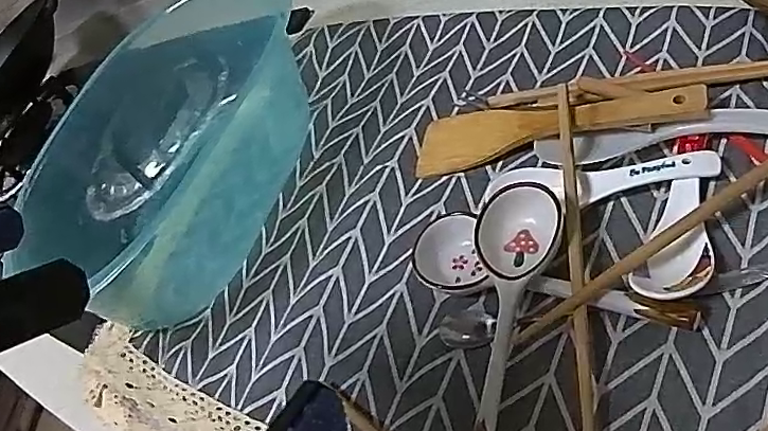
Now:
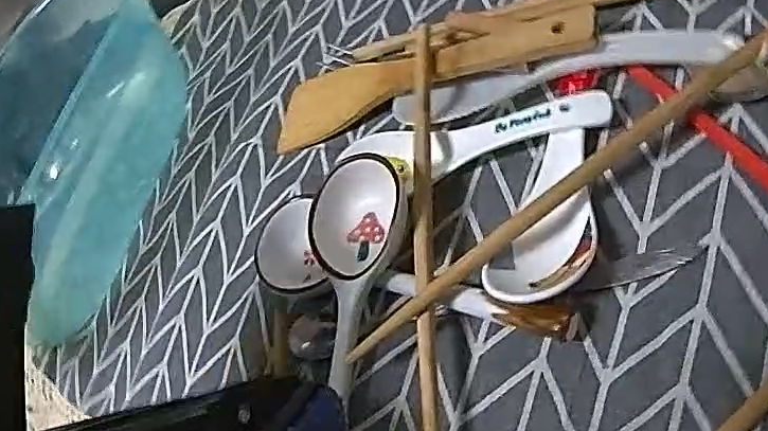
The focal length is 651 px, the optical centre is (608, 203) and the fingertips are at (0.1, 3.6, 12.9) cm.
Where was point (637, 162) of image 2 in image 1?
[739, 206]
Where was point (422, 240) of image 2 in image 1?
[576, 253]
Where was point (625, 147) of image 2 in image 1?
[733, 194]
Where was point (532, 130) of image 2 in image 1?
[659, 177]
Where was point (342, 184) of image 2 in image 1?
[505, 206]
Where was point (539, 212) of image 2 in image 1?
[672, 236]
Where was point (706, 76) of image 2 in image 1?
out of view
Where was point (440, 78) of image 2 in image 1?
[578, 129]
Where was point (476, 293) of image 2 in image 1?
[620, 294]
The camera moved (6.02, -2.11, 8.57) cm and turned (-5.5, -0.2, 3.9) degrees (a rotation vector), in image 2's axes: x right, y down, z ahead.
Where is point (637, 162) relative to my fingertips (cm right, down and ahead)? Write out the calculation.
Match in image 1: (739, 206)
Lens distortion: small
Without the rotation = (739, 206) rotated by (5.5, 0.2, -3.9) degrees = (740, 134)
Disparity in x = 740 − 637 = 103 px
Pixels from centre = 740 − 608 = 132 px
Depth = (focal length × move right − pixels from centre × move ahead) ÷ disparity = (651 × 6.02 − 132 × 8.57) ÷ 103 = (3919.02 − 1131.24) ÷ 103 = 2787.78 ÷ 103 = 27.1 cm
Right of the camera = (x − centre x) × depth ÷ focal length = (637 − 608) × 27.1 ÷ 651 = 1.2 cm
Down from the camera = (y − centre y) × depth ÷ focal length = (162 − 203) × 27.1 ÷ 651 = -1.7 cm
From the fingertips = (right, down, depth) − fingertips = (1.2, -1.7, 27.1) − (0.1, 3.6, 12.9) = (1.1, -5.3, 14.2) cm
Between the fingers? no
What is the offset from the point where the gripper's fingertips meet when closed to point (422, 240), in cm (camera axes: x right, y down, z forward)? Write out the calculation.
Match in image 1: (576, 253)
Lens distortion: small
Without the rotation = (576, 253) rotated by (5.5, 0.2, -3.9) degrees = (580, 192)
Disparity in x = 580 − 422 = 158 px
Pixels from centre = 580 − 608 = -28 px
Depth = (focal length × move right − pixels from centre × move ahead) ÷ disparity = (651 × 6.02 − (-28) × 8.57) ÷ 158 = (3919.02 − (-239.96)) ÷ 158 = 4158.98 ÷ 158 = 26.3 cm
Right of the camera ≈ -7.8 cm
Down from the camera ≈ 1.6 cm
From the fingertips = (right, down, depth) − fingertips = (-7.8, 1.6, 26.3) − (0.1, 3.6, 12.9) = (-7.9, -2.0, 13.4) cm
Between the fingers? no
